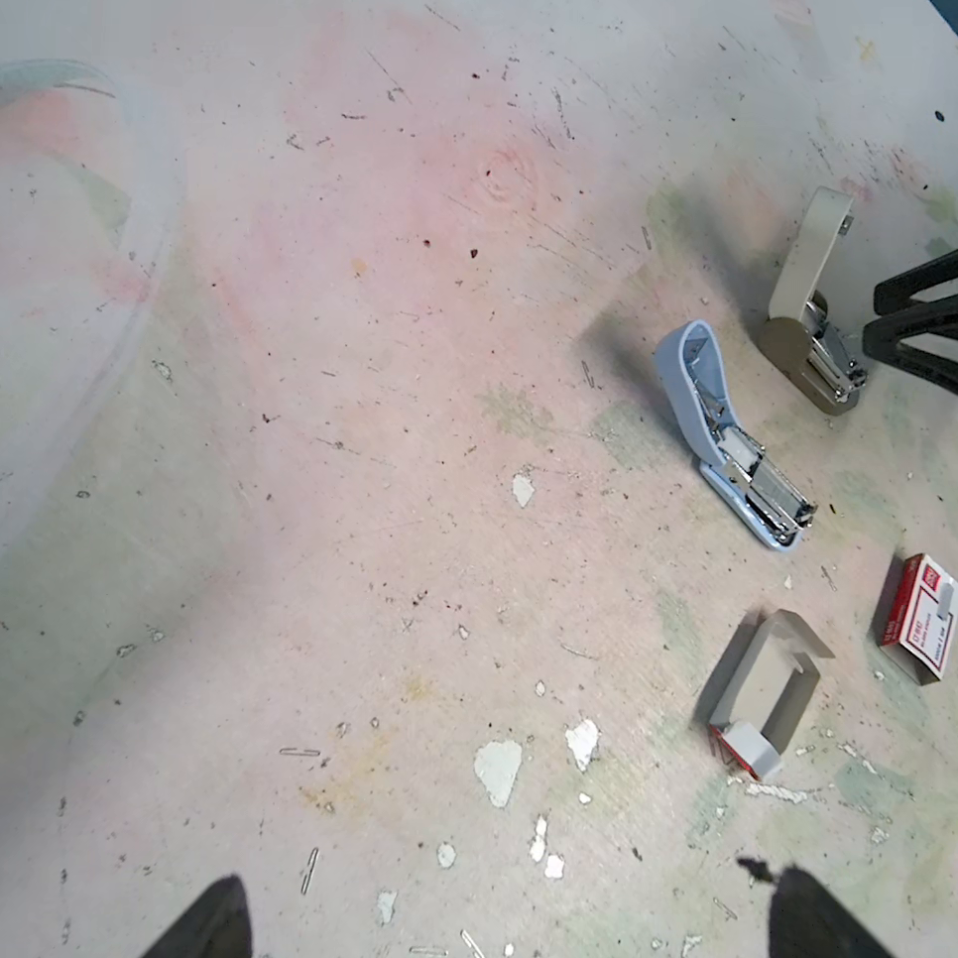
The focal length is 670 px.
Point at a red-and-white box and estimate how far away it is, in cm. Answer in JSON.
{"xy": [918, 633], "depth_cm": 31.9}
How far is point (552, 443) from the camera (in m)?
0.282
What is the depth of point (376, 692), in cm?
23.0
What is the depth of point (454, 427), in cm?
26.6
